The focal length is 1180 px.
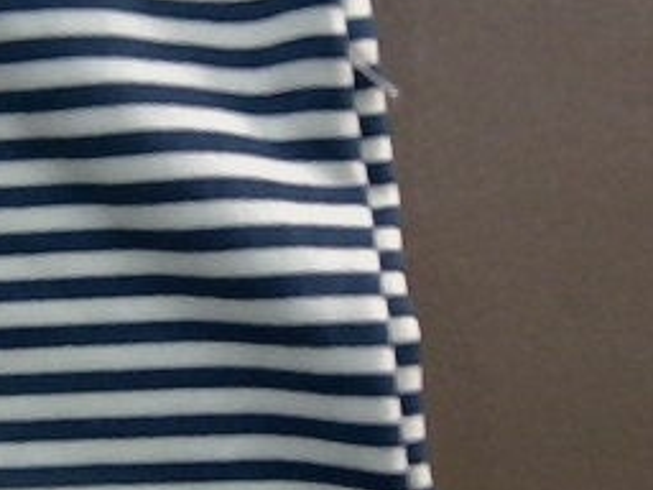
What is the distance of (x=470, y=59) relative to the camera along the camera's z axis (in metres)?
0.159

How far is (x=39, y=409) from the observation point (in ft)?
0.516

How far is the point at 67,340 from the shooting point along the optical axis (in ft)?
0.518

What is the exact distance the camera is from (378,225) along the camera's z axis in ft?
0.515

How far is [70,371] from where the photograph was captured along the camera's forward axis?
0.517 ft

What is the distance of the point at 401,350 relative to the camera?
15.5 cm

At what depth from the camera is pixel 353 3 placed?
160 mm
